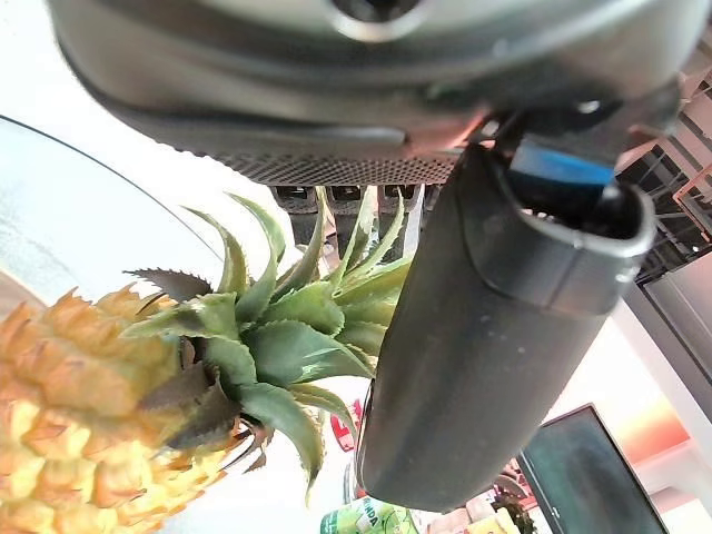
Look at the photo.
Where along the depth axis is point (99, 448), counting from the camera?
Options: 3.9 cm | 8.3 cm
8.3 cm
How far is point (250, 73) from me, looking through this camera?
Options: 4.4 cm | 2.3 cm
4.4 cm
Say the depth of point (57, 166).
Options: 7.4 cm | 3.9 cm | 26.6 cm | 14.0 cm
26.6 cm
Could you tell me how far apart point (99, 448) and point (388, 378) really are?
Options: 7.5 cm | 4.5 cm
7.5 cm
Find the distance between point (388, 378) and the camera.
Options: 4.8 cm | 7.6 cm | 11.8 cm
7.6 cm
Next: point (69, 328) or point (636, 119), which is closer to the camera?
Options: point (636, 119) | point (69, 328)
point (636, 119)
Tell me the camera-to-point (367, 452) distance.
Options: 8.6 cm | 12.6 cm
8.6 cm
